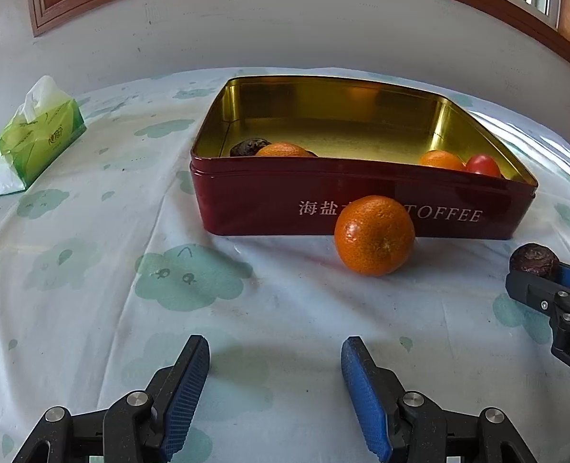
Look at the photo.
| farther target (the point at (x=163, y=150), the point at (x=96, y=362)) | the point at (x=163, y=150) |
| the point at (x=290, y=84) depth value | 0.271 m |
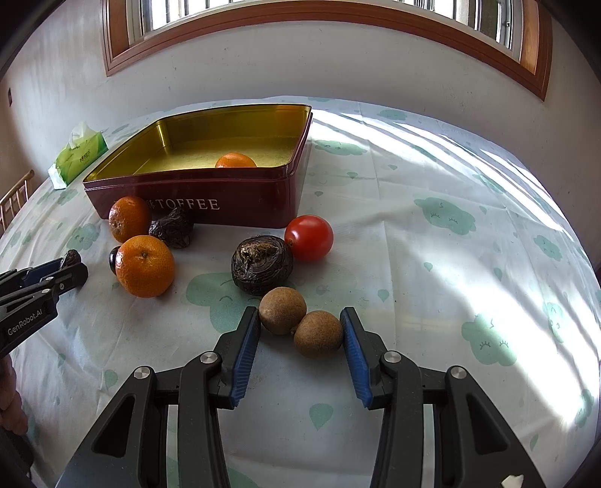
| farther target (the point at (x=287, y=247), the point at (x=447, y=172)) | the point at (x=447, y=172) |
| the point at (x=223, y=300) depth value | 0.135 m |
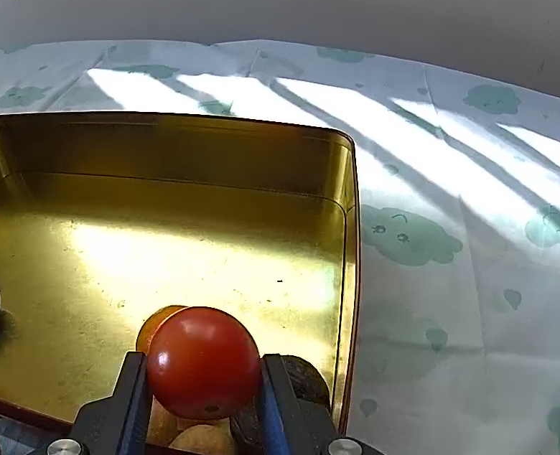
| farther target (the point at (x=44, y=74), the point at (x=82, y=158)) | the point at (x=44, y=74) |
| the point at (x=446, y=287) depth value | 0.220 m |
